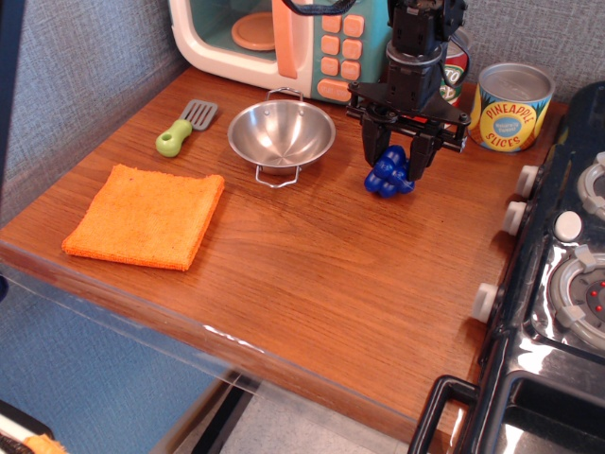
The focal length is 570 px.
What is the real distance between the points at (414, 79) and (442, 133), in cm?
5.2
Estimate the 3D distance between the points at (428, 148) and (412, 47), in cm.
8.1
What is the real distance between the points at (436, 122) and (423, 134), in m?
0.015
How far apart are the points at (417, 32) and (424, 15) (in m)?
0.014
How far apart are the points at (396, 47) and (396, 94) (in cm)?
3.7
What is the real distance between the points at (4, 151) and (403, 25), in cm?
31.3
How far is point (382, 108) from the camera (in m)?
0.472
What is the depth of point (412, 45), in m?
0.406
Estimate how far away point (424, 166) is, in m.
0.465
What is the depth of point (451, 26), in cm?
40.2
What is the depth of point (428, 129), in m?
0.448
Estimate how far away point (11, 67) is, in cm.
14.6
